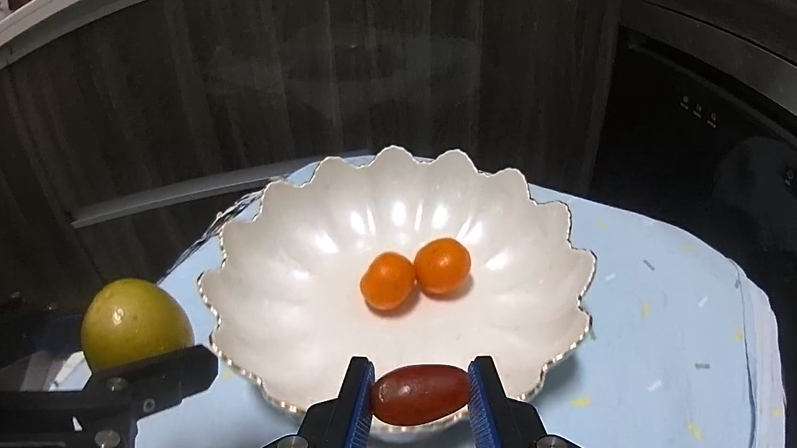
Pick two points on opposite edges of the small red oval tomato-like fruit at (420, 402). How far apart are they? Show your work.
Actual size ≈ 1.7 cm
Edge pixels: (417, 364), (423, 424)
Size in the image = √((423 − 417)² + (424 − 364)²) = 60 px
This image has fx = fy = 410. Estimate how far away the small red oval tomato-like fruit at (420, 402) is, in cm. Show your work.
Depth = focal length × actual size ÷ size in the image = 410 × 1.7 ÷ 60 = 11.6 cm
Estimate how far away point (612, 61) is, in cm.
56.4
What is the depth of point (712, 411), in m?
0.24
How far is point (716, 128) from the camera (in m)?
0.40
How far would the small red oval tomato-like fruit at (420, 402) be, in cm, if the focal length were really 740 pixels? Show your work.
Depth = focal length × actual size ÷ size in the image = 740 × 1.7 ÷ 60 = 21.0 cm
